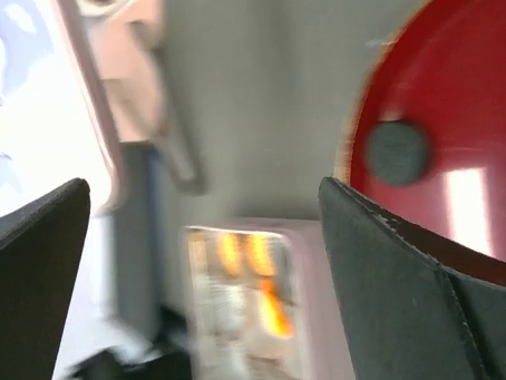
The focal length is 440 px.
[request] Would moving the red plate near column 476, row 69 left or right bring it to the horizontal centre of the image?
[reply] left
[request] If the black round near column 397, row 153 stays put, which way does the red plate near column 476, row 69 go to reach it, right or left?
[reply] left
[request] If the black round were slid to the red plate near column 476, row 69, which way would it move in the image, down or up?
[reply] up
